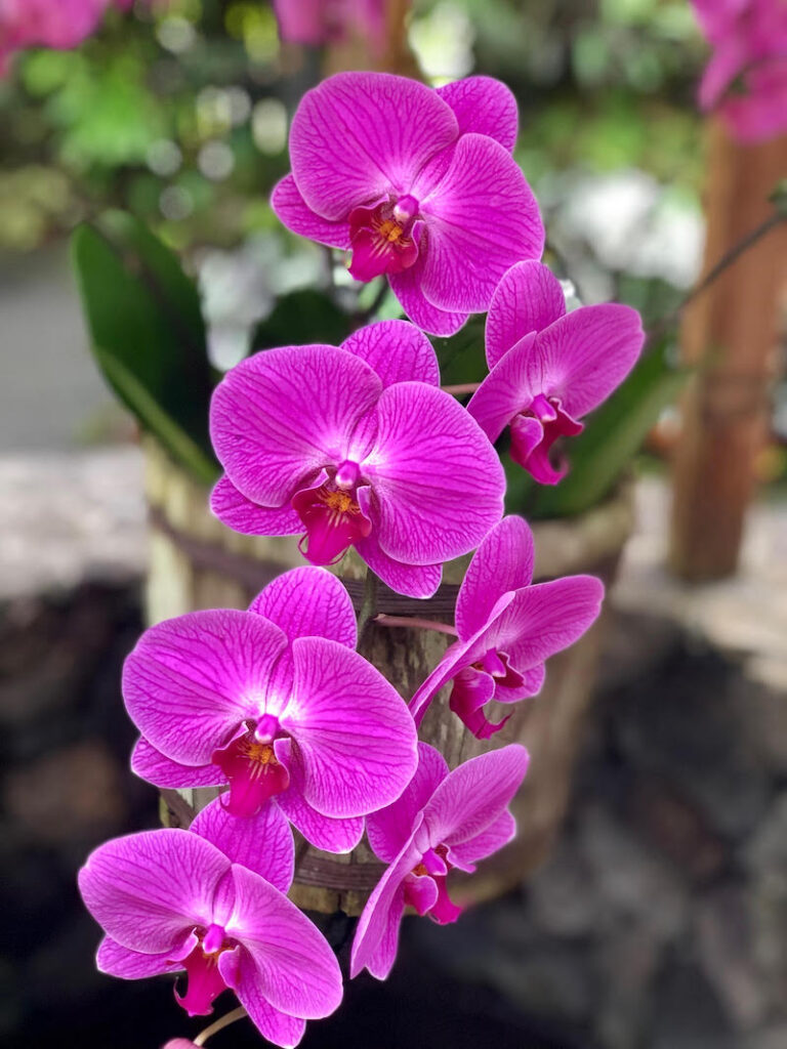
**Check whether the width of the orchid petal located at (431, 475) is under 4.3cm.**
no

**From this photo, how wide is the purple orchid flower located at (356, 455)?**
That'd be about 9.4cm.

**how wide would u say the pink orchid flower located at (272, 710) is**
Roughly 9.0cm.

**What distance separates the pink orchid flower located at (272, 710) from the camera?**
It's roughly 47.9cm from the lens.

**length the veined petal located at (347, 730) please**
5.4cm or so.

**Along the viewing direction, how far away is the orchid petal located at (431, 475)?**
Around 47.8cm.

